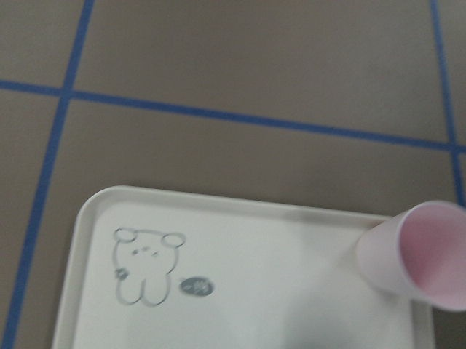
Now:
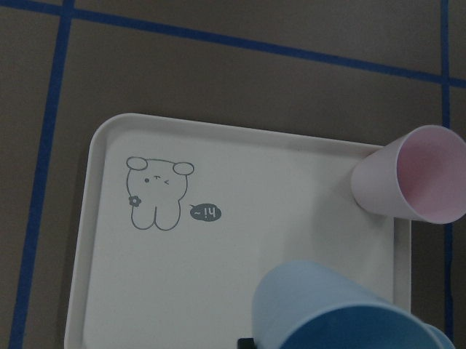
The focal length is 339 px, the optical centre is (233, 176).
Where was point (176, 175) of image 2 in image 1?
[165, 247]
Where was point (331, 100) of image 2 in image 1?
[330, 169]
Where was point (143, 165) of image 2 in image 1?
[131, 237]
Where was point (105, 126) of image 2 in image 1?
[95, 198]
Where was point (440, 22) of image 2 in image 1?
[441, 90]
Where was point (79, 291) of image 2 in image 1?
out of view
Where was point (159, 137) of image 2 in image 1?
[151, 207]
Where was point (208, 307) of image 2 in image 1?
out of view
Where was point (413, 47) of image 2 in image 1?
[415, 115]
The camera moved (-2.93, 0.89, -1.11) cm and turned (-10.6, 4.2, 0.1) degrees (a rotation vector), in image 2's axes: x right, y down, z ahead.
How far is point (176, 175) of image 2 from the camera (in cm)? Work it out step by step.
Same point in image 1: (165, 247)
Lens distortion: small
Corrected for the turn = (165, 247) rotated by (10.6, -4.2, -0.1) degrees = (140, 184)
Shift in x = 140 − 176 = -36 px
Pixels from centre = 140 − 233 = -93 px
Depth = (focal length × move right − pixels from centre × move ahead) ÷ shift = (339 × (-2.93) − (-93) × (-1.11)) ÷ (-36) = (-993.27 − 103.23) ÷ (-36) = -1096.5 ÷ (-36) = 30.5 cm
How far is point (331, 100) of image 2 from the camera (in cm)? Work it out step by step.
Same point in image 1: (330, 169)
Lens distortion: small
Corrected for the turn = (330, 169) rotated by (10.6, -4.2, -0.1) degrees = (305, 106)
Shift in x = 305 − 331 = -26 px
Pixels from centre = 305 − 233 = 72 px
Depth = (focal length × move right − pixels from centre × move ahead) ÷ shift = (339 × (-2.93) − 72 × (-1.11)) ÷ (-26) = (-993.27 − (-79.92)) ÷ (-26) = -913.35 ÷ (-26) = 35.1 cm
